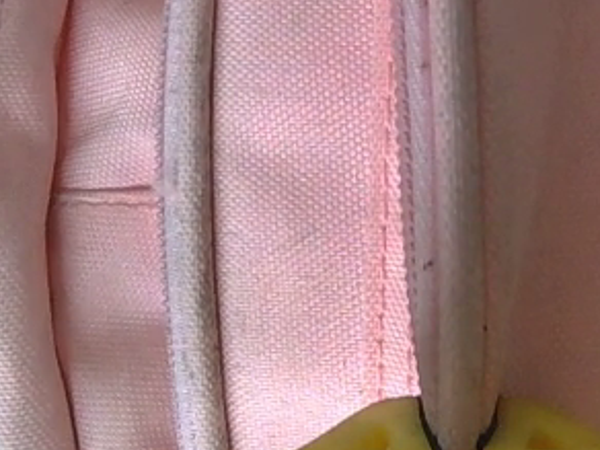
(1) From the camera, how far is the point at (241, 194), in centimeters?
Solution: 10.6 centimeters
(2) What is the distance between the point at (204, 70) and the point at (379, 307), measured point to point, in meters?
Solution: 0.037 meters
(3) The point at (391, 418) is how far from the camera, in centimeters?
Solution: 8.8 centimeters
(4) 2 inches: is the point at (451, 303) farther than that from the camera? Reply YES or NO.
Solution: YES
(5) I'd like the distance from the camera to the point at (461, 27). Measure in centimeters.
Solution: 7.7 centimeters
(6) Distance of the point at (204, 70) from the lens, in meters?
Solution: 0.105 meters
